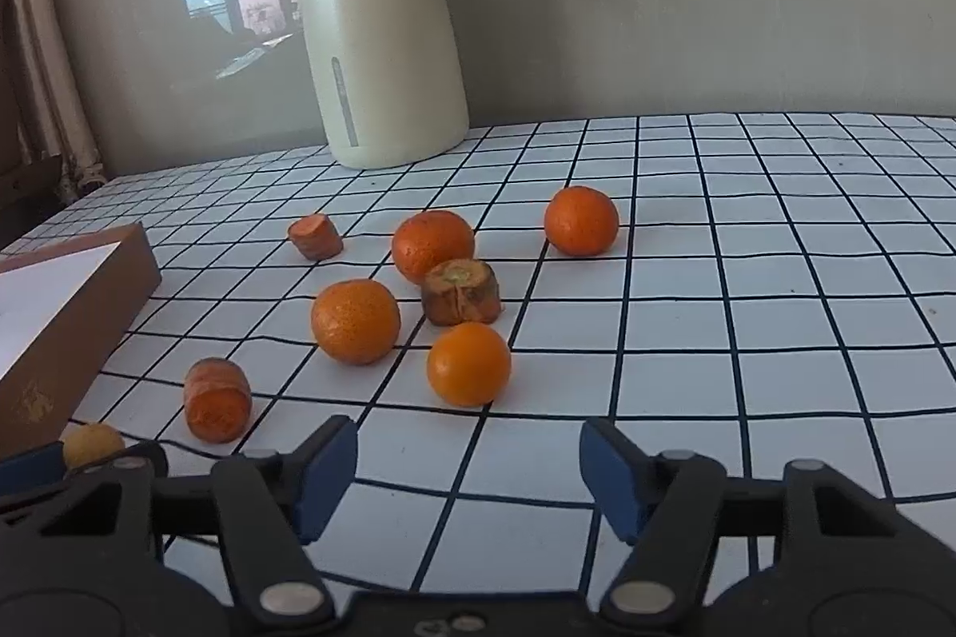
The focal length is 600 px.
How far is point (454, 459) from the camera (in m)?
0.201
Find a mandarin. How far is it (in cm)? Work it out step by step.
Location: (432, 237)
Edges: (392, 261), (467, 224)
Apparent span = sqrt((467 - 392)^2 + (261 - 224)^2) = 84 px
Actual span: about 4.2 cm
Depth = focal length * actual span / apparent span = 600 * 4.2 / 84 = 30.0 cm
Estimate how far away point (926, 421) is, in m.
0.161
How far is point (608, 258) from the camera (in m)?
0.306
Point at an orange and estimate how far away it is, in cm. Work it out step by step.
Location: (468, 367)
Edges: (439, 395), (499, 336)
Apparent span = sqrt((499 - 439)^2 + (395 - 336)^2) = 84 px
Actual span: about 3.1 cm
Depth = focal length * actual span / apparent span = 600 * 3.1 / 84 = 22.1 cm
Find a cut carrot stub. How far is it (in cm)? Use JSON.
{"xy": [312, 233], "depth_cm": 35.4}
